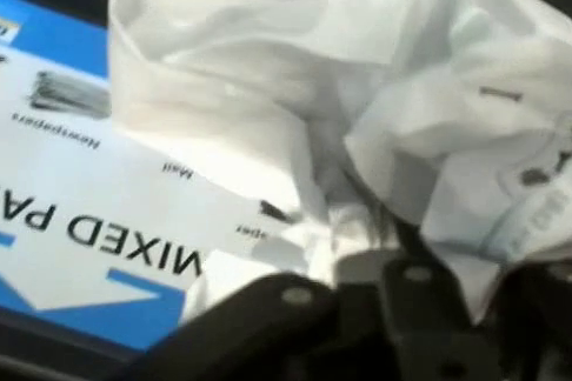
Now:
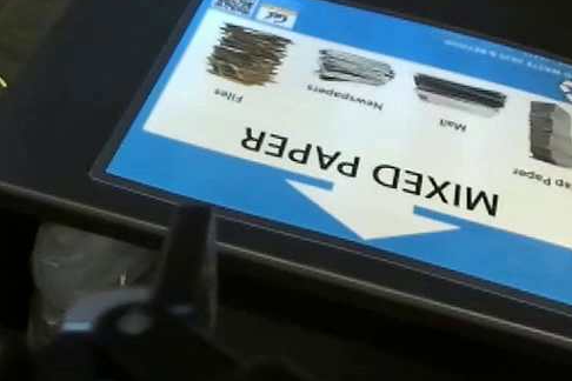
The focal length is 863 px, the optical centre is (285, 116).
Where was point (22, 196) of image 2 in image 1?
out of view
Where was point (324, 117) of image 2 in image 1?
[23, 153]
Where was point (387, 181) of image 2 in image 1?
[84, 237]
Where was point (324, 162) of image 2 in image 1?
[9, 211]
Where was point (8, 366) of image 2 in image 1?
on the gripper
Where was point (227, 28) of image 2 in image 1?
out of view
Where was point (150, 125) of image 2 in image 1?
out of view
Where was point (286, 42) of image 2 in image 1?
out of view
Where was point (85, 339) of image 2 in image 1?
on the gripper
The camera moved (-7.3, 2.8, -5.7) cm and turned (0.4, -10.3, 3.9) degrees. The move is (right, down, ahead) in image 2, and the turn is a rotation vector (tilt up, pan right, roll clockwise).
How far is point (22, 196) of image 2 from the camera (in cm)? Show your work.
Match in image 1: out of view, so can't triangulate
Depth by eye ~ 43.5 cm
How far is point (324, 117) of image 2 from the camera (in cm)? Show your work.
Match in image 1: (23, 153)
Lens distortion: small
With the camera's turn undone = (23, 153) rotated by (-0.4, 10.3, -3.9) degrees = (188, 170)
Shift in x = 188 - 324 = -136 px
Pixels from centre = 188 - 285 = -97 px
Depth = (focal length * move right - pixels from centre * move ahead) / shift = (863 * (-7.3) - (-97) * (-5.7)) / (-136) = (-6299.9 - 552.9) / (-136) = -6852.8 / (-136) = 50.4 cm
